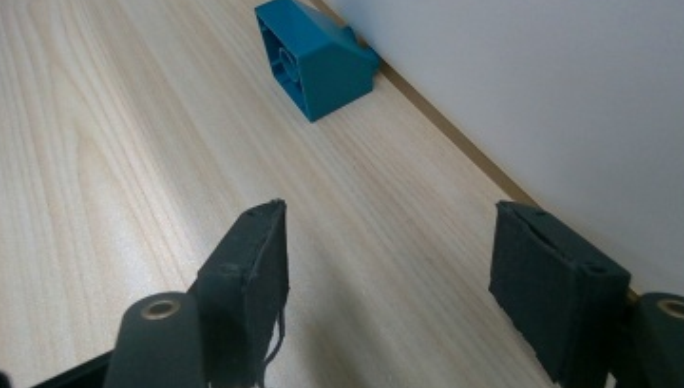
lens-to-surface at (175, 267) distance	132 mm.
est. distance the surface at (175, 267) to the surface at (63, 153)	72 mm.
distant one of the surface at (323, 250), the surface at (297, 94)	The surface at (297, 94).
